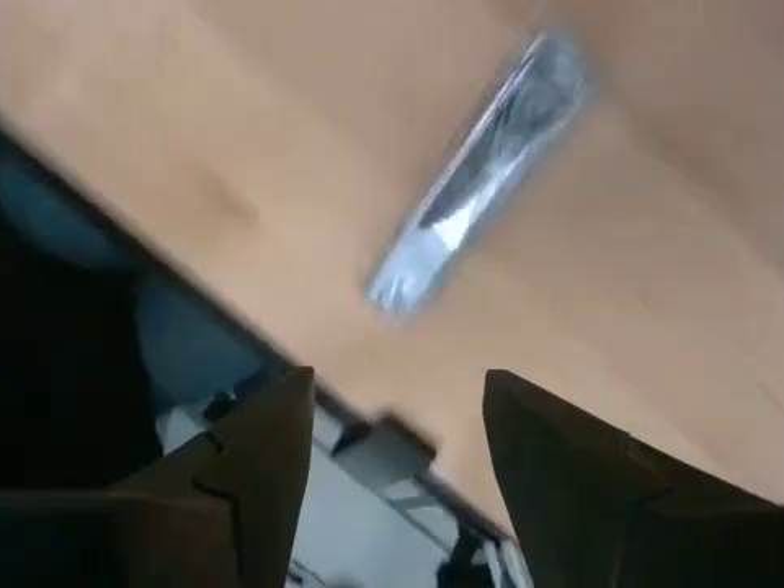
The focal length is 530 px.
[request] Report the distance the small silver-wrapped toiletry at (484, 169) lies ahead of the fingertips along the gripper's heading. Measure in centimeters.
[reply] About 2.5 cm along the axis.
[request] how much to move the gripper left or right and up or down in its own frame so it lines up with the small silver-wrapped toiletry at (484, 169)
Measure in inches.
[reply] Go 0.7 in right and 1.6 in up.
